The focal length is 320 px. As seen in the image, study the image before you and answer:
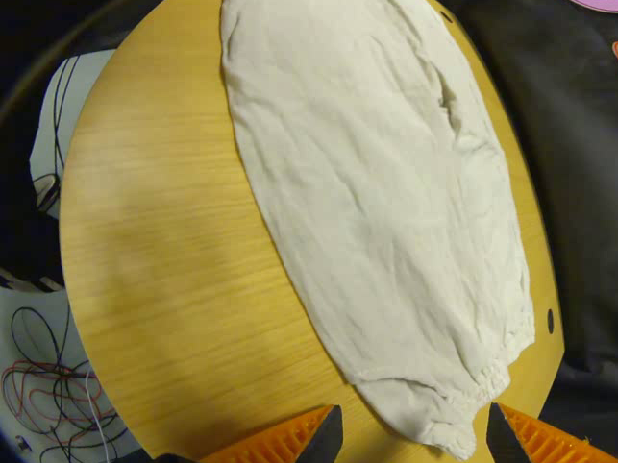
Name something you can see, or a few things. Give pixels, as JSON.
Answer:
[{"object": "table", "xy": [165, 245]}, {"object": "trousers", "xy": [377, 178]}]

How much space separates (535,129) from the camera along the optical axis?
20.60 inches

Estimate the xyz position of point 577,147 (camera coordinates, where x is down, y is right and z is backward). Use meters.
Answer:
(-0.240, 0.527, -0.444)

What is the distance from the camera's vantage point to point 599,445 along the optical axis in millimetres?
307

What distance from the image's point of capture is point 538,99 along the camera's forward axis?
499 mm

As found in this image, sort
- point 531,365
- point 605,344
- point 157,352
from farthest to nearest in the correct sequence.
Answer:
point 605,344 → point 531,365 → point 157,352

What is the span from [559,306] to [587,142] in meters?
0.455

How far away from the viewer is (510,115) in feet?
1.914

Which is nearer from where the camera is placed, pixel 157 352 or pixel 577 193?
pixel 157 352

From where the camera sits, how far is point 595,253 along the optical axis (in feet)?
1.434

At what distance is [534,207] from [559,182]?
3.82 inches

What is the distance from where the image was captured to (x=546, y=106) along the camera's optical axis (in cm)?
48.7

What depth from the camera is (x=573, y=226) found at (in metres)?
0.479

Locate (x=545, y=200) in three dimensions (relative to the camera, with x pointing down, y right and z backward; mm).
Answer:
(-103, 509, -533)

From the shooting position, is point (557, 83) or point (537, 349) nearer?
point (537, 349)

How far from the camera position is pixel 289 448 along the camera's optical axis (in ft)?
0.261

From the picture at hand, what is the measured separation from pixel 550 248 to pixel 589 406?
54.6cm

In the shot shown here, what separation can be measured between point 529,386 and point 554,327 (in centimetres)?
24.3
